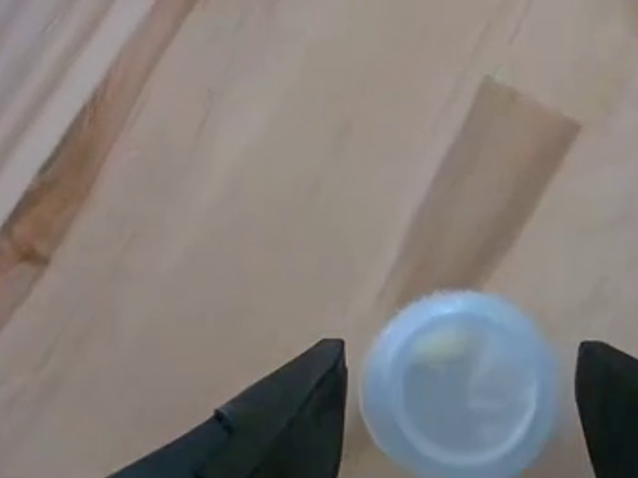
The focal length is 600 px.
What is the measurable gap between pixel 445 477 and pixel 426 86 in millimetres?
116

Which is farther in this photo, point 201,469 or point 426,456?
point 426,456

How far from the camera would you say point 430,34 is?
0.178 metres

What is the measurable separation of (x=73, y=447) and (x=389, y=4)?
148 millimetres

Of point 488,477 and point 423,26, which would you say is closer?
point 488,477

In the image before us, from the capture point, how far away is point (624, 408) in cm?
7.9

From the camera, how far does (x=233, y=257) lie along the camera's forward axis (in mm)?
166

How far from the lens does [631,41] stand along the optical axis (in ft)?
0.565

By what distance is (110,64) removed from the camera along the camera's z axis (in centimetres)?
18.2

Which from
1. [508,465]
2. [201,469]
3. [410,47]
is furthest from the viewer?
[410,47]

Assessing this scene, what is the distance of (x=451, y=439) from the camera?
0.303 feet

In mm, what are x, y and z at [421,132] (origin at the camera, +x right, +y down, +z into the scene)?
(29, -30, 171)

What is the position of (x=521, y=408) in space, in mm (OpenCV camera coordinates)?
(32, 27, 90)

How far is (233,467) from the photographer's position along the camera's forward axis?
0.063 metres

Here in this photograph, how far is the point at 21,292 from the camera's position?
16.8 cm

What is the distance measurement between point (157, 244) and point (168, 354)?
0.029 m

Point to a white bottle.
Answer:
(458, 389)

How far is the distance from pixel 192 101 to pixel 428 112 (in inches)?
2.61
